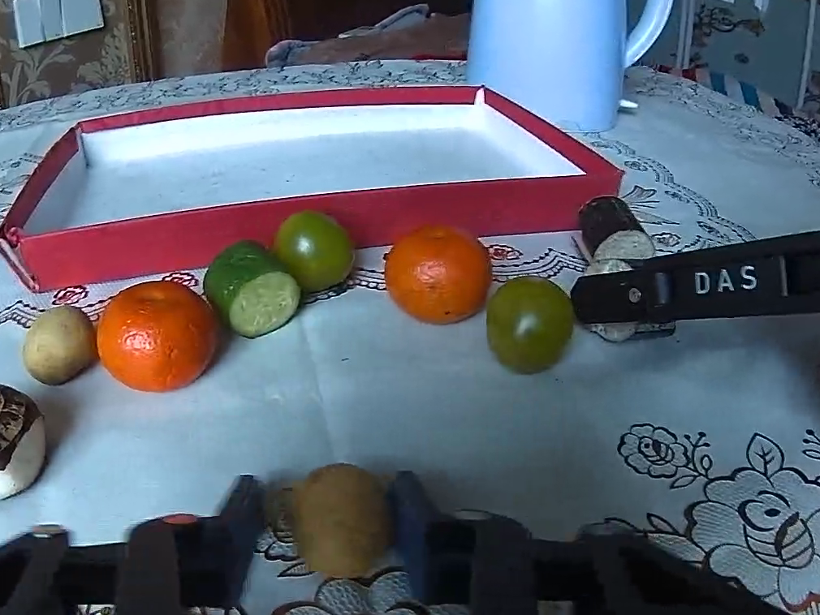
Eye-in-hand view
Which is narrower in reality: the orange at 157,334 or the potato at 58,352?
The potato.

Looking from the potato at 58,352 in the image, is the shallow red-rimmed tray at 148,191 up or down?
Up.

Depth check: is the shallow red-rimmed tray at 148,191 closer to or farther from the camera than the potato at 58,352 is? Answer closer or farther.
Farther.

